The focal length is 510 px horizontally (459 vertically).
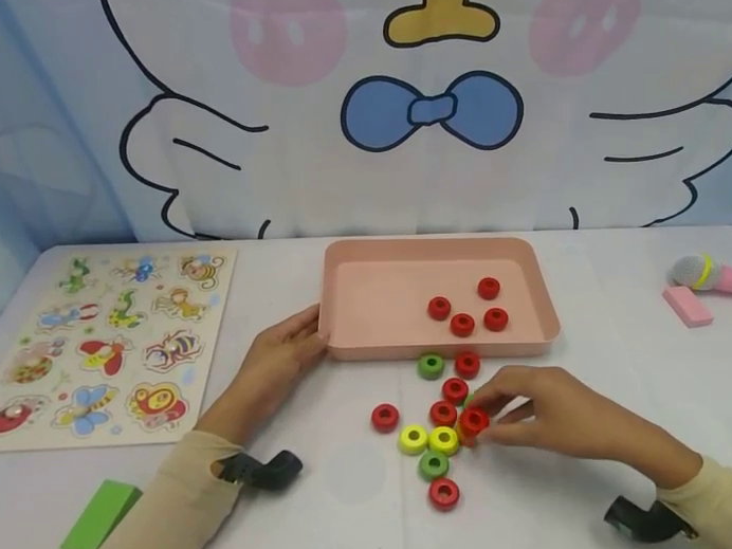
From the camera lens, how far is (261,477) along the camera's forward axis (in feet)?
1.527

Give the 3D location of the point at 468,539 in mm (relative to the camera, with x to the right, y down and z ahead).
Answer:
(89, 254, 444)

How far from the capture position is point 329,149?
625 mm

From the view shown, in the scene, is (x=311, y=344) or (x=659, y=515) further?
(x=311, y=344)

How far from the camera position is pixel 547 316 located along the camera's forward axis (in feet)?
1.999

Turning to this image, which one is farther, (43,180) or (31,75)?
(43,180)

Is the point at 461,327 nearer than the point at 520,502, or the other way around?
the point at 520,502

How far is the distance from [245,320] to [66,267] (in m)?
0.259

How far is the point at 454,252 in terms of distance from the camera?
656mm

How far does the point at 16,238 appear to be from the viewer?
0.671m

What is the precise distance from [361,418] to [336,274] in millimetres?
207

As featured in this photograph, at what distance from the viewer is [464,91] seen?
59.0cm

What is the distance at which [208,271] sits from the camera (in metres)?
0.685

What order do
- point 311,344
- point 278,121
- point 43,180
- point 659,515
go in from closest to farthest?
point 659,515
point 311,344
point 278,121
point 43,180

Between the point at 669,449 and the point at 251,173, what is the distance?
0.545 m

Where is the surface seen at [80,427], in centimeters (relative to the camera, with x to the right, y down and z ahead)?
(-28.0, 16.7, 53.0)

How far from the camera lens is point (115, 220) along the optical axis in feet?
2.337

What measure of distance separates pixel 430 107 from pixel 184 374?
1.425 ft

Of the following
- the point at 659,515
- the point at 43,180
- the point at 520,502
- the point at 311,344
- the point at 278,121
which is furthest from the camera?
the point at 43,180

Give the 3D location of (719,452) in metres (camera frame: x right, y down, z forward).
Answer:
(0.348, 0.193, 0.483)

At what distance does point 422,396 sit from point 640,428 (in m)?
0.220

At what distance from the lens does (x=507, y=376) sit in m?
0.452

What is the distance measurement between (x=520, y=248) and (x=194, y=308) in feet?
1.360
